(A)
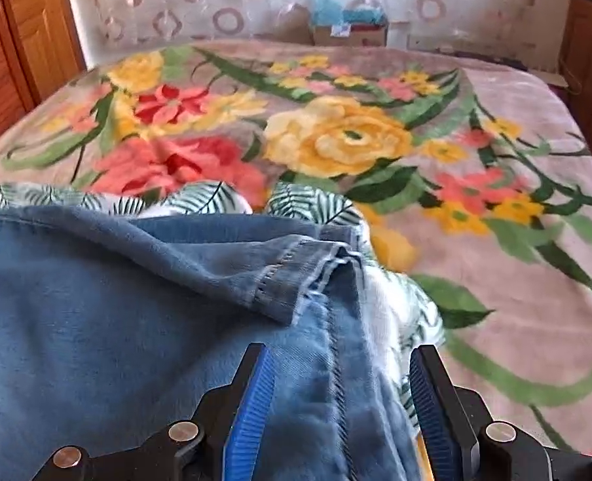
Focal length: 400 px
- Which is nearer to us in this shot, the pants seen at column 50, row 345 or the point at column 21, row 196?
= pants seen at column 50, row 345
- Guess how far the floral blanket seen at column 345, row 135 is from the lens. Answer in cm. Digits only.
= 78.4
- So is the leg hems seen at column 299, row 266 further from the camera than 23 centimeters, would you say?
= No
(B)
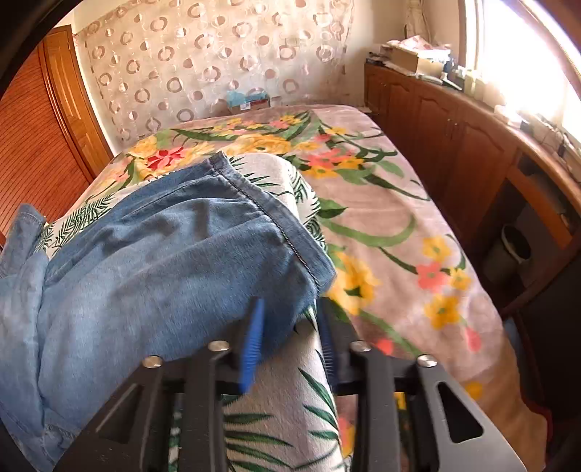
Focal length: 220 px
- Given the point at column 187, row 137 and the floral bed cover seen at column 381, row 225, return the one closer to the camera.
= floral bed cover seen at column 381, row 225
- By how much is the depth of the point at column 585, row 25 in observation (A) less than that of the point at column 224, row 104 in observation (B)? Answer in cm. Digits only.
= 37.8
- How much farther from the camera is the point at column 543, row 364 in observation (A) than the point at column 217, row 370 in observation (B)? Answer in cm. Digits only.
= 34.0
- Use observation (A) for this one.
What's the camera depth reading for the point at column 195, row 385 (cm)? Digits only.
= 14.8
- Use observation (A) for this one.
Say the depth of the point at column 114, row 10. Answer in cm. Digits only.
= 166.5
